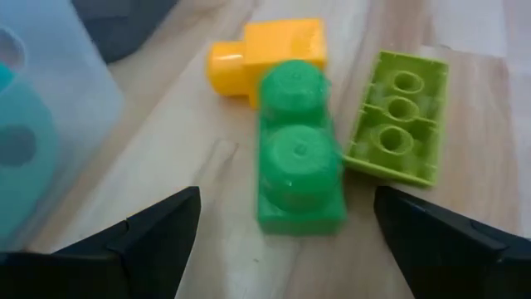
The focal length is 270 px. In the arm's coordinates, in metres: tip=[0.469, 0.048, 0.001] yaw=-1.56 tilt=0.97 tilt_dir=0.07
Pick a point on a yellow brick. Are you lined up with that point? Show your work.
Yellow brick: pixel (270, 51)
Spot straight below the gripper: (292, 198)
Offset right in the picture ≈ -0.005 m
Offset up in the picture ≈ 0.059 m
Picture right, in the arm's axes = (cos(yaw), sin(yaw)) = (cos(-1.56), sin(-1.56)) = (0.011, -1.000)
Picture up, in the arm's axes = (-sin(yaw), cos(yaw)) = (1.000, 0.011)
Move = offset right * picture right + offset up * picture up = -0.005 * (0.011, -1.000) + 0.059 * (1.000, 0.011) = (0.059, 0.006) m
Target = tip + move = (0.469, 0.048) + (0.059, 0.006) = (0.528, 0.054) m
Distance to move = sqrt(0.059^2 + 0.006^2) = 0.059 m
Lined up (within 0.02 m)? 0.059 >= 0.02, so no
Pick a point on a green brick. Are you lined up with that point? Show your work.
Green brick: pixel (299, 162)
Spot straight below the gripper: (292, 198)
Offset right in the picture ≈ 0.003 m
Offset up in the picture ≈ -0.002 m
Picture right, in the arm's axes = (cos(yaw), sin(yaw)) = (cos(-1.56), sin(-1.56)) = (0.011, -1.000)
Picture up, in the arm's axes = (-sin(yaw), cos(yaw)) = (1.000, 0.011)
Move = offset right * picture right + offset up * picture up = 0.003 * (0.011, -1.000) + (-0.002) * (1.000, 0.011) = (-0.002, -0.003) m
Target = tip + move = (0.469, 0.048) + (-0.002, -0.003) = (0.467, 0.045) m
Distance to move = sqrt((-0.002)^2 + (-0.003)^2) = 0.004 m
Lined up (within 0.02 m)? 0.004 < 0.02, so yes
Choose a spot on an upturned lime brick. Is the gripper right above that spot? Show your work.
Upturned lime brick: pixel (398, 117)
Spot straight below the gripper: (292, 198)
Offset right in the picture ≈ 0.047 m
Offset up in the picture ≈ 0.028 m
Picture right, in the arm's axes = (cos(yaw), sin(yaw)) = (cos(-1.56), sin(-1.56)) = (0.011, -1.000)
Picture up, in the arm's axes = (-sin(yaw), cos(yaw)) = (1.000, 0.011)
Move = offset right * picture right + offset up * picture up = 0.047 * (0.011, -1.000) + 0.028 * (1.000, 0.011) = (0.029, -0.047) m
Target = tip + move = (0.469, 0.048) + (0.029, -0.047) = (0.498, 0.001) m
Distance to move = sqrt(0.029^2 + (-0.047)^2) = 0.055 m
Lined up (within 0.02 m)? 0.055 >= 0.02, so no
